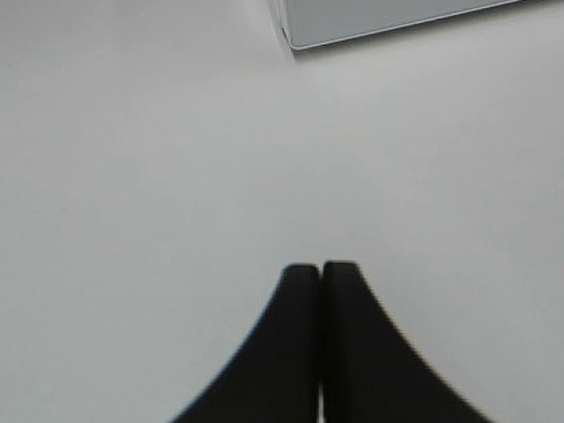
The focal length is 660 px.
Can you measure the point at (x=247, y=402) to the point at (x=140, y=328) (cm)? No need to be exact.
35
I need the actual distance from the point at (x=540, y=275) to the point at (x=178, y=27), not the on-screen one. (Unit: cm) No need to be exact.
37
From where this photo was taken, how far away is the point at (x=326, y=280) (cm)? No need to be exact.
11
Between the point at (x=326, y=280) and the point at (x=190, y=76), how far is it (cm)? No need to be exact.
46
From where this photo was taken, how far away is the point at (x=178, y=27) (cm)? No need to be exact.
59
